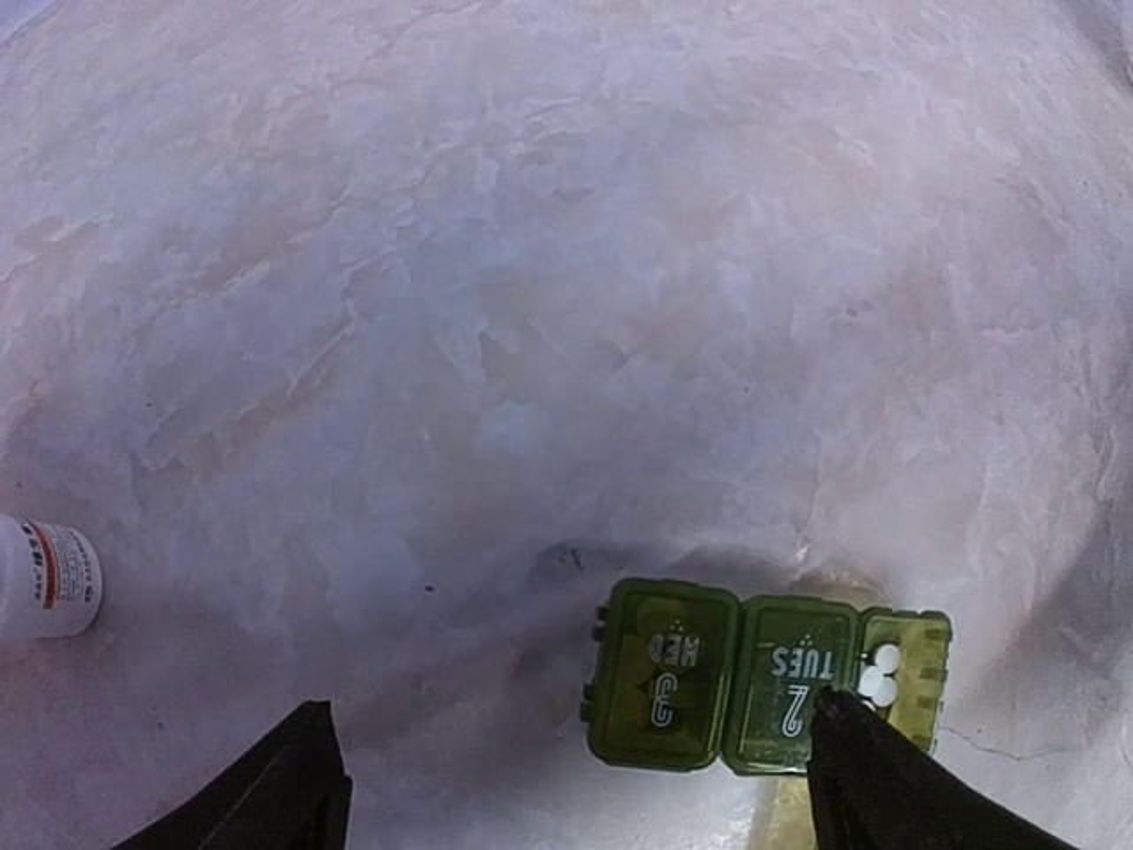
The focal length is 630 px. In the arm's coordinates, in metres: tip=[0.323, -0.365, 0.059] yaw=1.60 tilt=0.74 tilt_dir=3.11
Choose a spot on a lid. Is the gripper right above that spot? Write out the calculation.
Lid: at (655, 700)
Going straight down, the gripper lands at: (564, 694)
Offset right in the image: about 0.018 m
Offset up in the image: about 0.001 m
Image right, in the arm's axes = (cos(yaw), sin(yaw)) = (cos(1.60), sin(1.60)) = (-0.029, 1.000)
Image up, in the arm's axes = (-sin(yaw), cos(yaw)) = (-1.000, -0.029)
Move = offset right * image right + offset up * image up = 0.018 * (-0.029, 1.000) + 0.001 * (-1.000, -0.029) = (-0.002, 0.018) m
Goal = tip + move = (0.323, -0.365) + (-0.002, 0.018) = (0.321, -0.347) m
Length of the move = sqrt((-0.002)^2 + 0.018^2) = 0.018 m
Lined up (within 0.02 m)? 0.018 < 0.02, so yes
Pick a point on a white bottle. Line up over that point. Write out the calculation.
White bottle: at (48, 565)
Going straight down, the gripper lands at: (564, 694)
Offset right in the image: about -0.133 m
Offset up in the image: about 0.025 m
Image right, in the arm's axes = (cos(yaw), sin(yaw)) = (cos(1.60), sin(1.60)) = (-0.029, 1.000)
Image up, in the arm's axes = (-sin(yaw), cos(yaw)) = (-1.000, -0.029)
Move = offset right * image right + offset up * image up = -0.133 * (-0.029, 1.000) + 0.025 * (-1.000, -0.029) = (-0.021, -0.134) m
Goal = tip + move = (0.323, -0.365) + (-0.021, -0.134) = (0.302, -0.499) m
Length of the move = sqrt((-0.021)^2 + (-0.134)^2) = 0.136 m
Already lined up (within 0.02 m)? 0.136 >= 0.02, so no
